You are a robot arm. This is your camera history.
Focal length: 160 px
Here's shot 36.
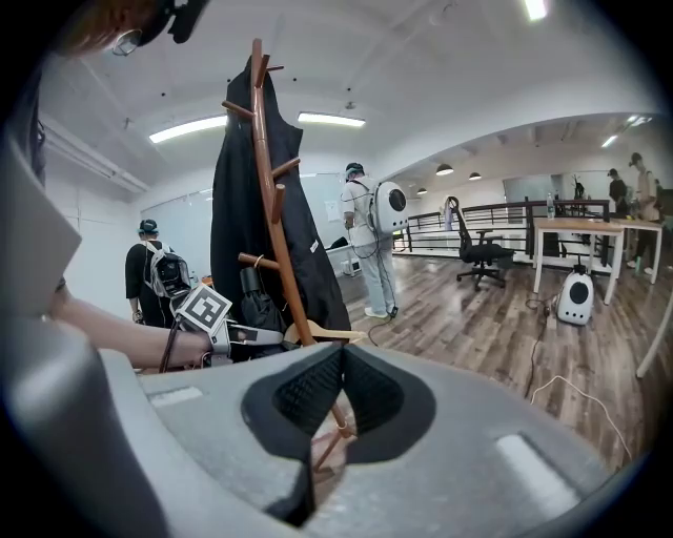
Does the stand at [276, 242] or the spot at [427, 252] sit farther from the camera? The spot at [427, 252] is farther.
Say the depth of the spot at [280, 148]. Maybe 1.2 ft.
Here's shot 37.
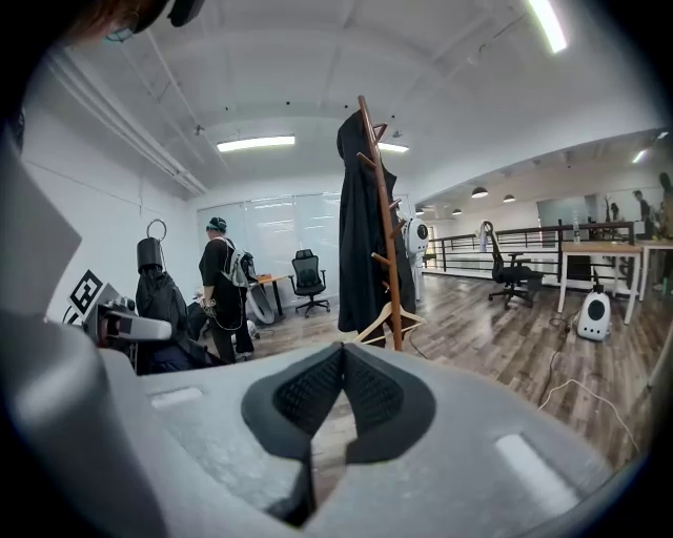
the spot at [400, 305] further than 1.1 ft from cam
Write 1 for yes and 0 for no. 1
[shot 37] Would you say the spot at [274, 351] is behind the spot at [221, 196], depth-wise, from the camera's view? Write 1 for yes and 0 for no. 0
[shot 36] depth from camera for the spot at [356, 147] That's 12.1 ft.
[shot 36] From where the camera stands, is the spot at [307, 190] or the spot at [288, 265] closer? That's the spot at [288, 265].
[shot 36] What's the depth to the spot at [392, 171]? It's 12.0 ft away.
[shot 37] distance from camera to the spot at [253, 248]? Estimated at 10.2 ft.
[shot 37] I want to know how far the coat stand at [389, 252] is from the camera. The camera is 2.0 ft from the coat stand at [389, 252].
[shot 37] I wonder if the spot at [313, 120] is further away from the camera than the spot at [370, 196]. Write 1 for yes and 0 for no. 1
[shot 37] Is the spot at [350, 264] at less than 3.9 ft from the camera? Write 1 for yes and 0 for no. 1
